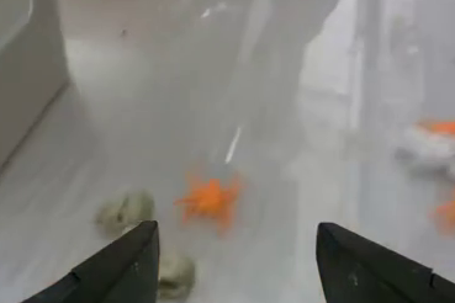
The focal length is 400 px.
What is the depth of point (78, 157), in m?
0.192
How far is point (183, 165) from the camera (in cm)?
18.7
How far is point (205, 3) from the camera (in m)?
0.288
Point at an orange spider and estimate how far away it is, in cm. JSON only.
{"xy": [209, 201], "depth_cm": 17.3}
